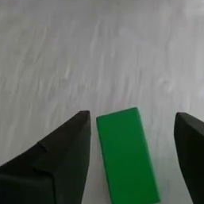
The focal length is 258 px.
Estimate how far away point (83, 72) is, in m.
0.209
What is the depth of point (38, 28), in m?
0.234
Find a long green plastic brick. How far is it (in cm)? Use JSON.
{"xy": [127, 158], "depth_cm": 16.4}
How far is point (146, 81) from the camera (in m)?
0.196
